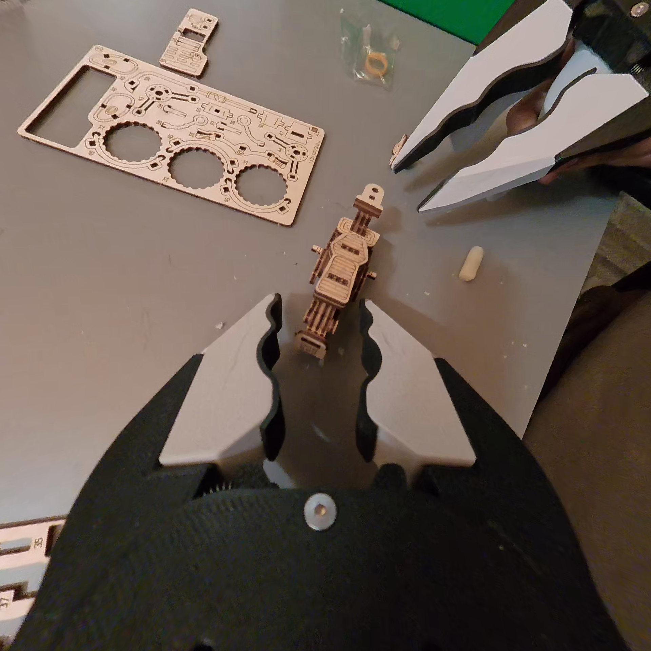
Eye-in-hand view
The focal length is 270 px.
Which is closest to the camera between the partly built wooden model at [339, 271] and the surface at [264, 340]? the surface at [264, 340]
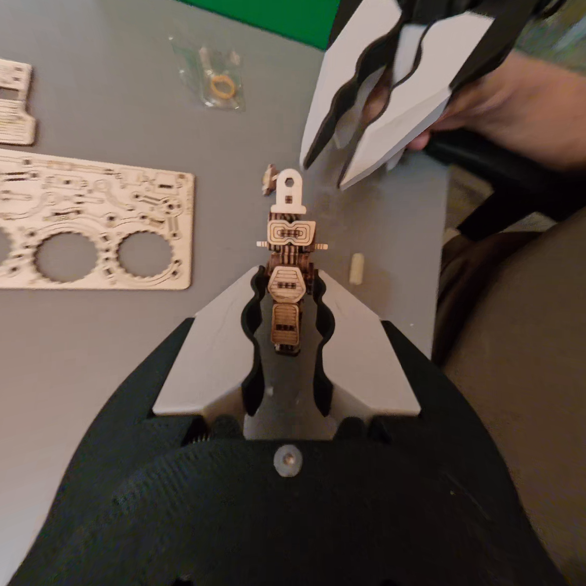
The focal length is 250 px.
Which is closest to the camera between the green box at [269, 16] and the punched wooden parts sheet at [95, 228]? the punched wooden parts sheet
